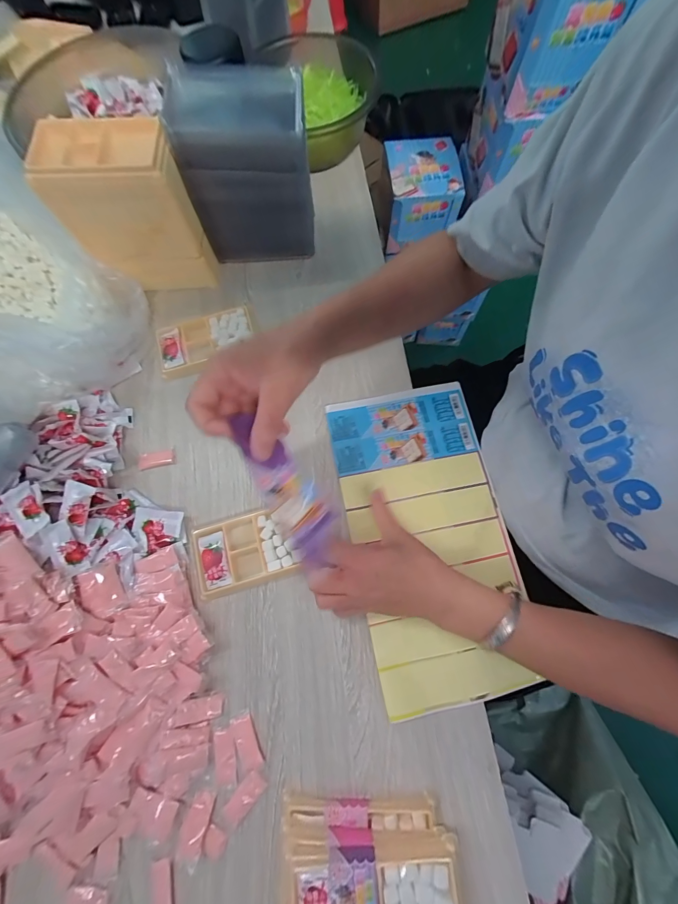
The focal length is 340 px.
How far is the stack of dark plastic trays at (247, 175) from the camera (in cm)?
43.4
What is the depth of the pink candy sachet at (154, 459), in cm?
41.6
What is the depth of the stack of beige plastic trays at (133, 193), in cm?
42.1
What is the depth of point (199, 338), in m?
0.446
